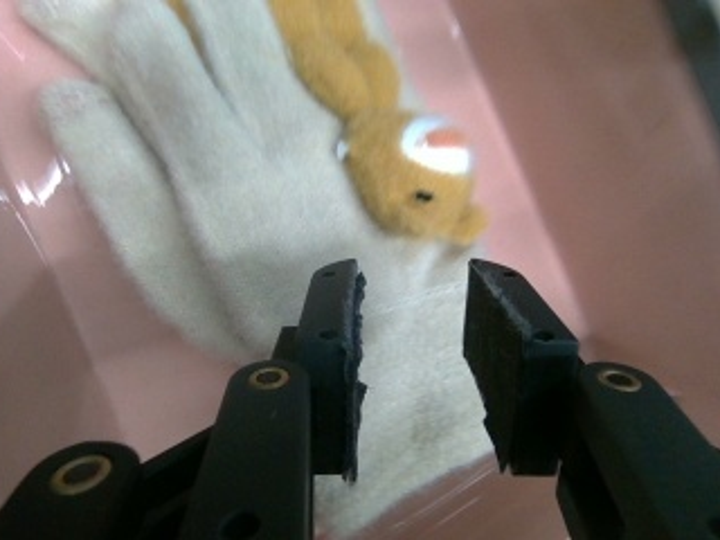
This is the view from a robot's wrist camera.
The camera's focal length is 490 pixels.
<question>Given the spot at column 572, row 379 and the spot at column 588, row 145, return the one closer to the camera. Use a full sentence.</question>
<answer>The nearer to the camera, of the spot at column 572, row 379 and the spot at column 588, row 145, is the spot at column 572, row 379.</answer>
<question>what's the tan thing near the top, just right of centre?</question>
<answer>a small plush bear</answer>
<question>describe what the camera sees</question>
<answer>Black gripper jaws are open over a cream knitted glove with a small tan plush bear lying on it, all on a glossy pink surface.</answer>
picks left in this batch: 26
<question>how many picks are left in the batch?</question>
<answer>There are 26 picks left.</answer>
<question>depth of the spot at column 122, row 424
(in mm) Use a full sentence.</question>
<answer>Relative to the camera, the spot at column 122, row 424 sits at a depth of 156 millimetres.</answer>
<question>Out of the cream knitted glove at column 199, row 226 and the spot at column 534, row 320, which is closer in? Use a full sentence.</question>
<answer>Measured from the camera, the closer of the cream knitted glove at column 199, row 226 and the spot at column 534, row 320 is the spot at column 534, row 320.</answer>
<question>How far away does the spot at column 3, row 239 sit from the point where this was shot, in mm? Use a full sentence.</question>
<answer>The spot at column 3, row 239 appears at a camera distance of 146 millimetres.</answer>
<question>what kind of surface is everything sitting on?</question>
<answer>A shiny pink surface that looks like the inside of a bin or tray.</answer>
